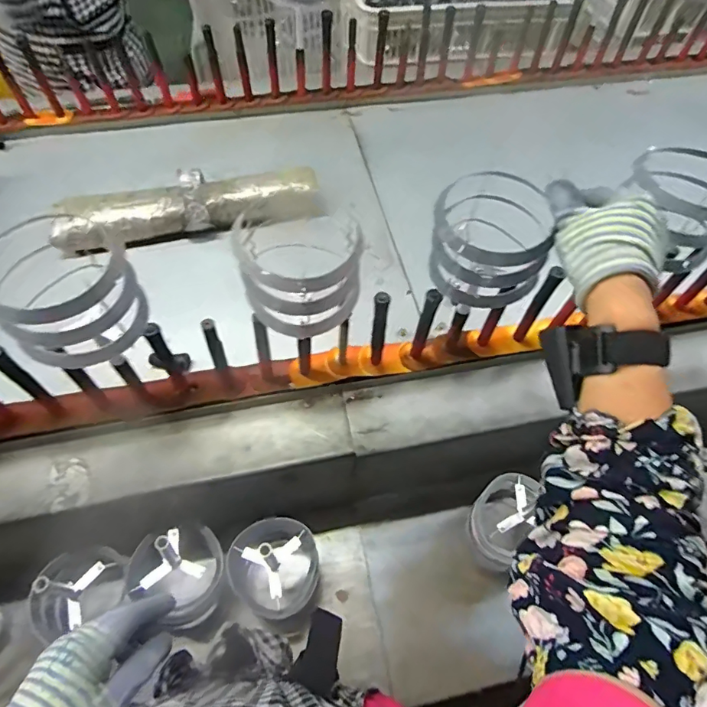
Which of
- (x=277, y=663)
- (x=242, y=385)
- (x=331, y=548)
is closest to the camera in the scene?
(x=277, y=663)

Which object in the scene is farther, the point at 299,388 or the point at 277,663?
the point at 299,388

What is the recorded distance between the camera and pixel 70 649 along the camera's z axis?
35.7 centimetres

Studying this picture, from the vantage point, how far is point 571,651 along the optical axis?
0.25m

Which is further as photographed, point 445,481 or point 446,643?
point 445,481

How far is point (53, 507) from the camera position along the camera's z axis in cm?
54.0

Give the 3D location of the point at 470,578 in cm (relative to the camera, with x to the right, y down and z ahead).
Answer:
(16.1, 31.0, 64.6)

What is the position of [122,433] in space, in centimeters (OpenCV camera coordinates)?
(-28.7, 10.0, 58.3)

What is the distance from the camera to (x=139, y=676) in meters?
0.37

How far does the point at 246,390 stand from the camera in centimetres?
59.9

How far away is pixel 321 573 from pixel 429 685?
0.643ft

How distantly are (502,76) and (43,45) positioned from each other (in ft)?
3.37

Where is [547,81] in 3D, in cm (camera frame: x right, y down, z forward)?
(43.1, -60.4, 104.0)

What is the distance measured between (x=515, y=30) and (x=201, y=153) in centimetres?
70.0

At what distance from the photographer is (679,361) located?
693 millimetres

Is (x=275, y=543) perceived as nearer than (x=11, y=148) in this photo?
Yes

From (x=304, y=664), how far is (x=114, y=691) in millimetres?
156

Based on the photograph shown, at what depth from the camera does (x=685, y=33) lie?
1.08 m

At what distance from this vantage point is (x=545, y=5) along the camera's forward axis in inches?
37.89

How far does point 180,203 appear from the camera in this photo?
730 mm

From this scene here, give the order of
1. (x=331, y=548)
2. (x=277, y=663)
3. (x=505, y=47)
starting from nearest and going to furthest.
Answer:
(x=277, y=663) < (x=331, y=548) < (x=505, y=47)

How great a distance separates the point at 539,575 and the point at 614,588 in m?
0.04

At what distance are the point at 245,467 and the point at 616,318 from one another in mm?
432
